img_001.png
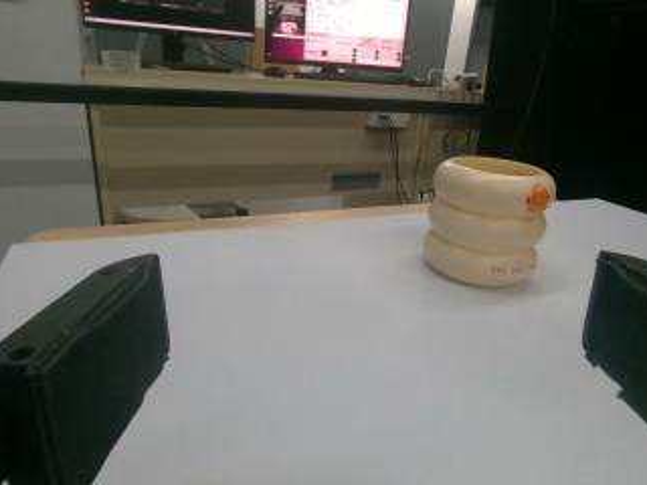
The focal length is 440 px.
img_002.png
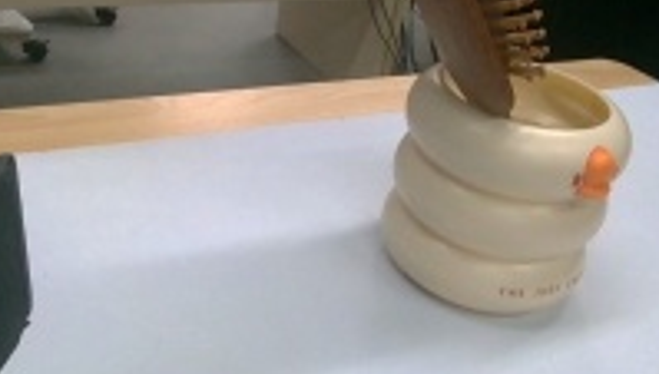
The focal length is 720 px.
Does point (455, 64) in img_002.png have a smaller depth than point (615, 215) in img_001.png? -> yes
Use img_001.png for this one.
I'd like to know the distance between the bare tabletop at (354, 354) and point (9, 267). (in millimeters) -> 290mm
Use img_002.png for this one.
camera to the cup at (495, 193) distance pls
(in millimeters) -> 321mm
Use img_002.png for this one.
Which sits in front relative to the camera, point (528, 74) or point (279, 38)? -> point (528, 74)
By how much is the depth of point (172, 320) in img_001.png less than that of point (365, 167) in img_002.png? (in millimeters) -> 155mm
